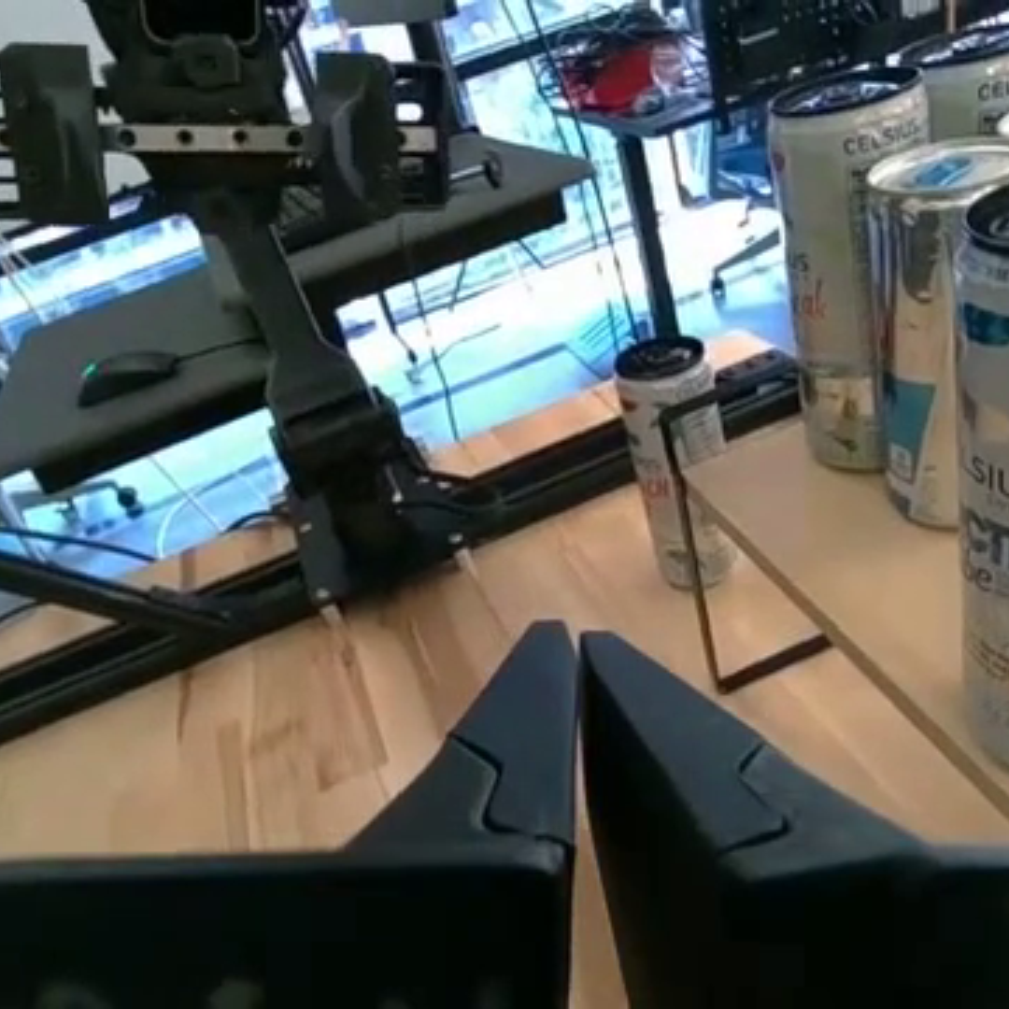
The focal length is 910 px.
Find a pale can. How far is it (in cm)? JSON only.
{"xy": [929, 180], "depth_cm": 29.8}
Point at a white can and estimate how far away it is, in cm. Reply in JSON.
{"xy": [662, 365], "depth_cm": 53.0}
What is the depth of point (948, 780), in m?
0.429
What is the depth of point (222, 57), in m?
0.353
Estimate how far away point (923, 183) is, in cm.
29.6
